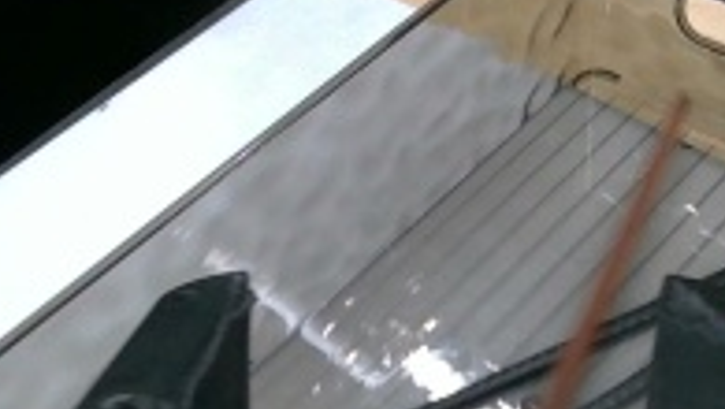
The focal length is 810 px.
Prompt: Let me know the depth of the blurred brown chopstick at pixel (596, 303).
[A] 5 cm [B] 8 cm [C] 14 cm [D] 24 cm
Response: D

Prompt: the camera and the surface at (537, 221) more than 40 cm apart?
[A] No [B] Yes
Response: A

Prompt: What's the depth to the surface at (708, 146)?
[A] 28 cm [B] 16 cm
Response: A

Prompt: Who's farther from the camera here, the surface at (514, 13) or the surface at (325, 120)?
[A] the surface at (514, 13) [B] the surface at (325, 120)
Response: A

Prompt: camera to the surface at (607, 381) distance pls
[A] 23 cm [B] 50 cm
Response: A

